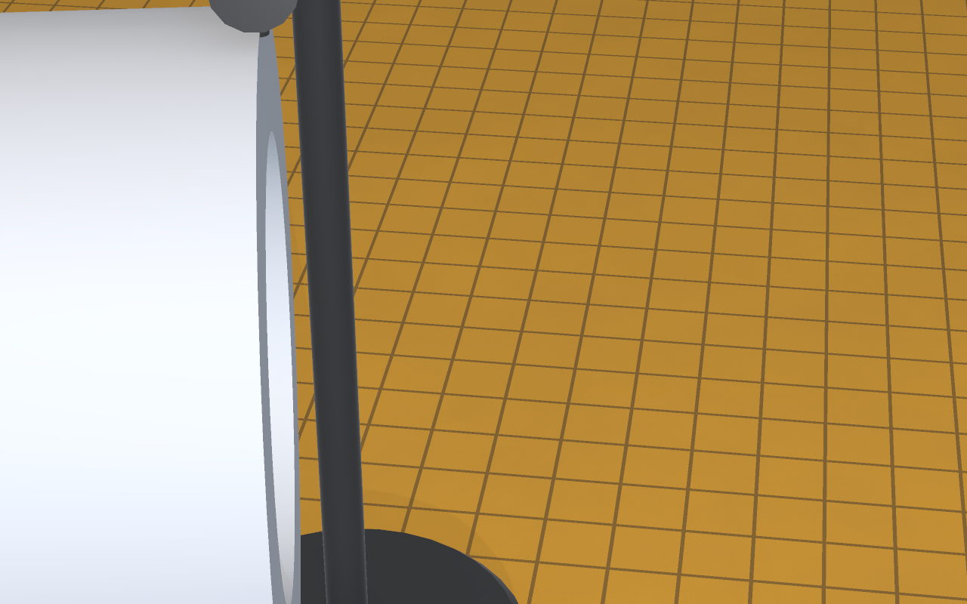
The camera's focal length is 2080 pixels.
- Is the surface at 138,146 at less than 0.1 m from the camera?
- no
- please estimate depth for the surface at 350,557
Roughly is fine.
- 0.57 m
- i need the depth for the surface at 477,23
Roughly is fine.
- 0.98 m
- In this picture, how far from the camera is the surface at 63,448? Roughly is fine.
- 0.27 m
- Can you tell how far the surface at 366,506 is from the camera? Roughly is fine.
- 0.66 m
